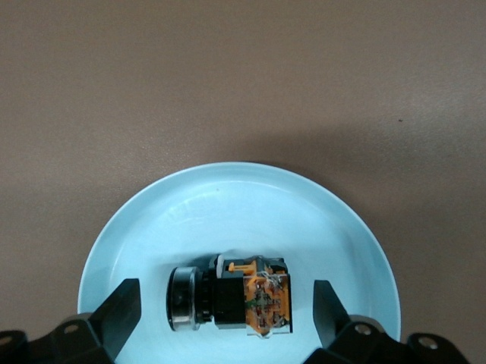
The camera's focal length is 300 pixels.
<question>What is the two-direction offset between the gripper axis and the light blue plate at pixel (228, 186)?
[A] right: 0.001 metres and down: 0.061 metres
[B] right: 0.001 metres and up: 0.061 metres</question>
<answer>[B] right: 0.001 metres and up: 0.061 metres</answer>
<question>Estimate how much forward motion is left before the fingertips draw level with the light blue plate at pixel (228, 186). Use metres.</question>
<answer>0.010 metres.</answer>
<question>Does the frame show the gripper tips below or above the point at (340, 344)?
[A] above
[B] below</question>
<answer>[A] above</answer>
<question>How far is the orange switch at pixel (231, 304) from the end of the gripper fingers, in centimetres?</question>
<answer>1.1 centimetres.</answer>
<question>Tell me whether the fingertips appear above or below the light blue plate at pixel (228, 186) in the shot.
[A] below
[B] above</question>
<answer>[A] below</answer>
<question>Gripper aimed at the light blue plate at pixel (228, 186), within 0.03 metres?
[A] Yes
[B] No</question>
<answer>[B] No</answer>
